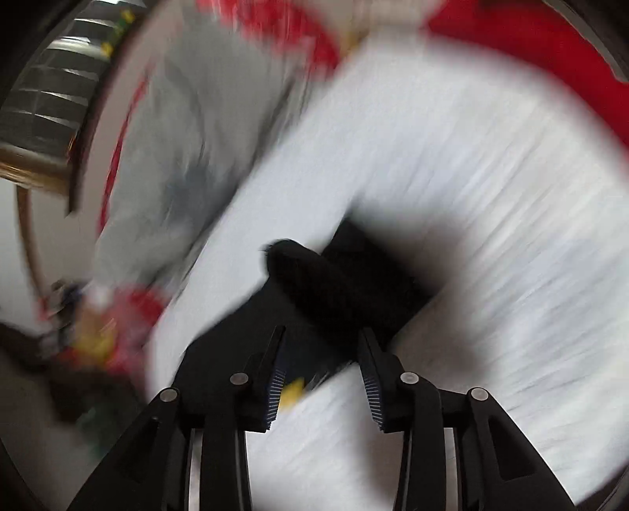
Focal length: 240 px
Which object, the pants at (346, 291) or the point at (263, 78), has more distance to the camera?

The point at (263, 78)

distance from camera to the point at (210, 304)?

362 mm

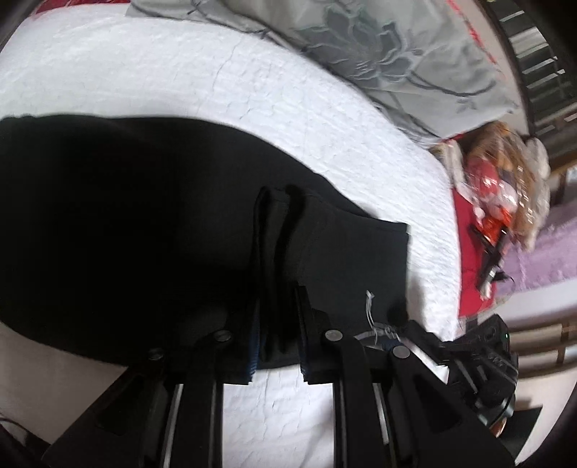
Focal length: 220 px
Which object, the white quilt at (180, 72) or the point at (181, 249), has more distance to the camera?

The white quilt at (180, 72)

distance from camera to the point at (148, 97)?

127 mm

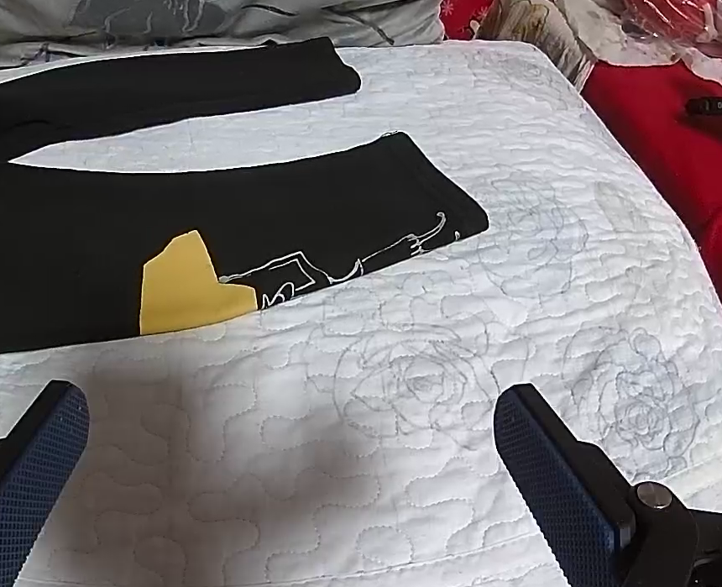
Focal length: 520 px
distance from camera to the point at (323, 253)?

286 mm

